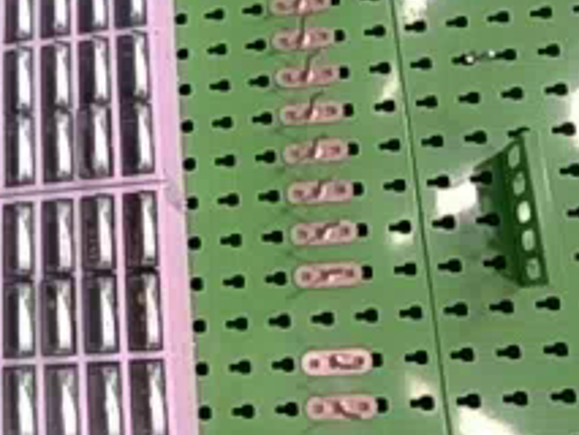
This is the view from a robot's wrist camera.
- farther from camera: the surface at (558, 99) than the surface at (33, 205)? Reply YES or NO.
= YES.
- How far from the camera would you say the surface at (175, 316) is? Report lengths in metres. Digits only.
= 0.588
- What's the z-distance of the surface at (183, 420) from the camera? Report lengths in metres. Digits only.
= 0.584
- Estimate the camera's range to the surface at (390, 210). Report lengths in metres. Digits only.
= 0.724
